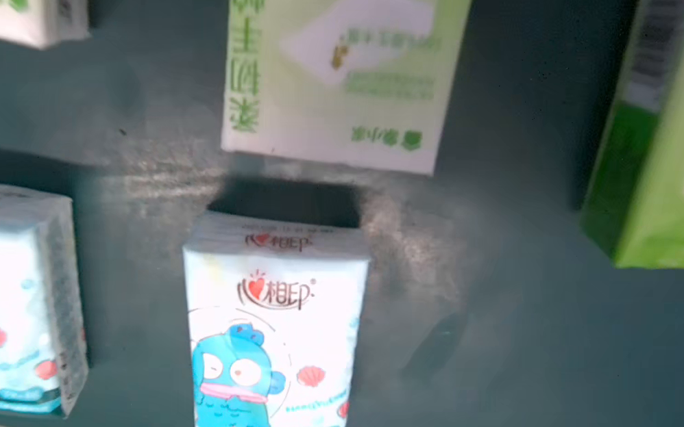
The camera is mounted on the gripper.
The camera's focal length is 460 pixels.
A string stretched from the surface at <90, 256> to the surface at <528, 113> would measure 14.5 centimetres.
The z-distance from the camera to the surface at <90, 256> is 15.0 centimetres.
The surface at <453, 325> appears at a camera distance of 16.4 centimetres.
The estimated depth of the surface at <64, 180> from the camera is 14.0 centimetres.
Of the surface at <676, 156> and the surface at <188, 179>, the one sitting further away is the surface at <188, 179>.
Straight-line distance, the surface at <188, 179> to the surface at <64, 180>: 4.1 centimetres.
